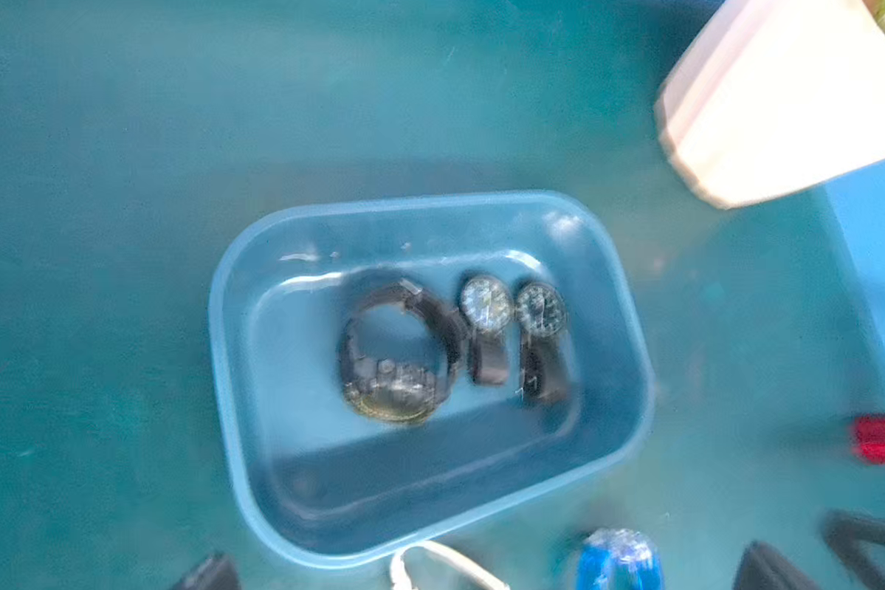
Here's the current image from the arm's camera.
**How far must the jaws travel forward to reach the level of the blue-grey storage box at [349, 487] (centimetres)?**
13.3 centimetres

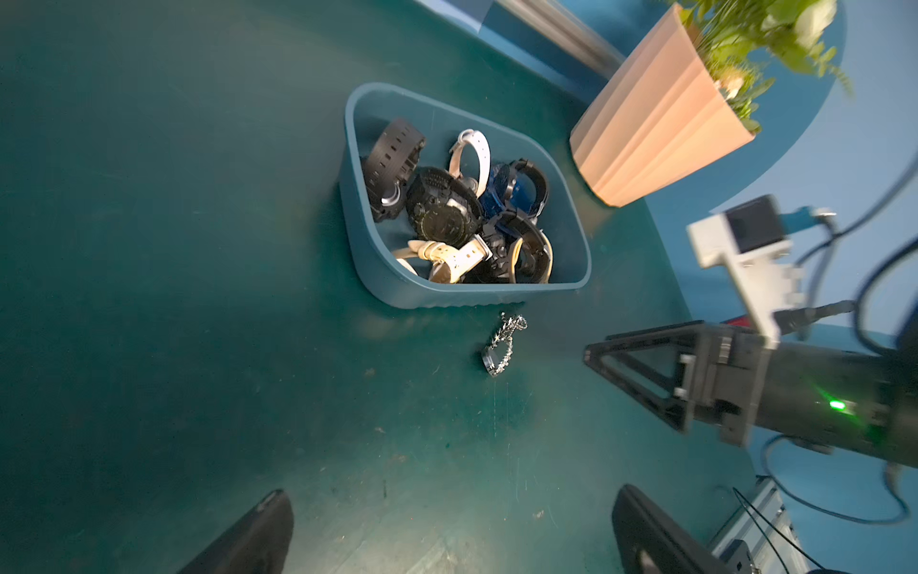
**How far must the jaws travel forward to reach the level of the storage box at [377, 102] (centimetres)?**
21.7 centimetres

